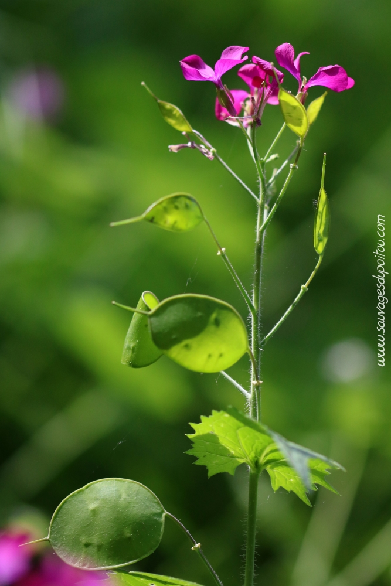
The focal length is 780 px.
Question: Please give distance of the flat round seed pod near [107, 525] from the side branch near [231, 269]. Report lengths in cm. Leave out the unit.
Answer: 9.3

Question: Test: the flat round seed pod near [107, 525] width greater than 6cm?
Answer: nope

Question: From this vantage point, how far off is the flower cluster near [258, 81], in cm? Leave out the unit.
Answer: 28.2

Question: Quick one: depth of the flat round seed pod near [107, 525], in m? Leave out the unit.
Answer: 0.256

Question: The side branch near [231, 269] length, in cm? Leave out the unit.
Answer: 3.6

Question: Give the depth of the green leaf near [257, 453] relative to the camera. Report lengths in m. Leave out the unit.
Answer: 0.254

